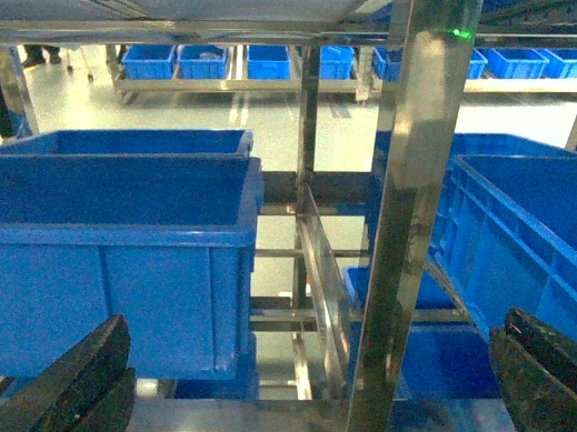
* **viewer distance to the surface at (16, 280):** 41.3 centimetres
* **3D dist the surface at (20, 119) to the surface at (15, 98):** 4.8 centimetres
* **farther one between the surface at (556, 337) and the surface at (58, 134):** the surface at (58, 134)
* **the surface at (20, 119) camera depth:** 98.3 centimetres
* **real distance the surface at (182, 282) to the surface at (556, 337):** 36.4 centimetres
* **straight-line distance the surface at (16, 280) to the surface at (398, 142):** 36.7 centimetres
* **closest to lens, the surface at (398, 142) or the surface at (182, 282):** the surface at (398, 142)
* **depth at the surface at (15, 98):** 95.8 centimetres
